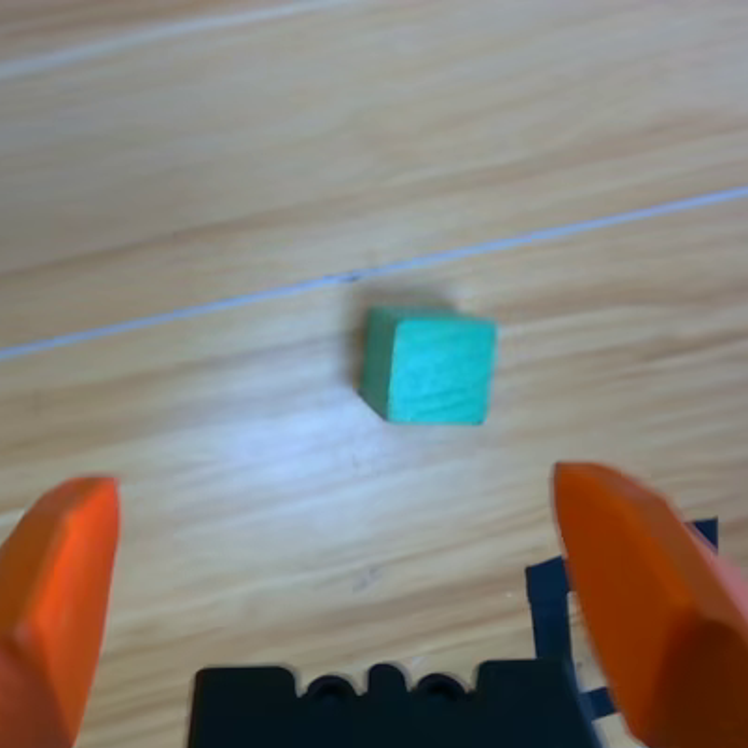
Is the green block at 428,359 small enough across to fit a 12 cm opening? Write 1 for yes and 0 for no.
1
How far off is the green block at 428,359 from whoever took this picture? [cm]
27.4 cm
